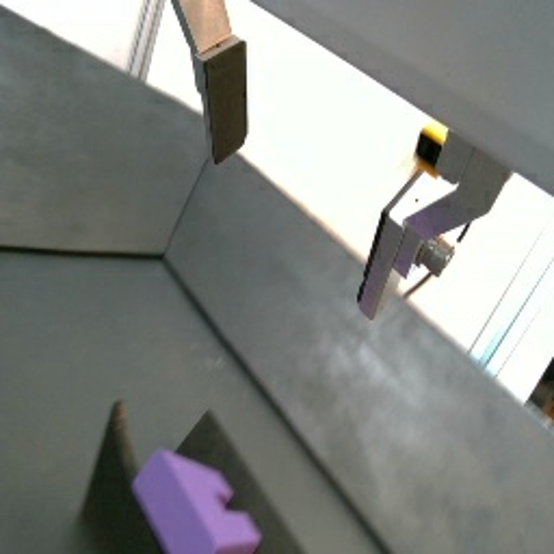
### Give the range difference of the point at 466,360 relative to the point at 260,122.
Around -0.278 m, I think.

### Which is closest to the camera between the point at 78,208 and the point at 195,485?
It looks like the point at 195,485 is nearer.

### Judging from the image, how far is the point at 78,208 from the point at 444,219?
Just about 0.441 m.

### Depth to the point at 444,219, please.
It's about 0.096 m away.

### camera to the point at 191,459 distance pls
Its depth is about 0.283 m.

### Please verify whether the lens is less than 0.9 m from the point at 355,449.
yes

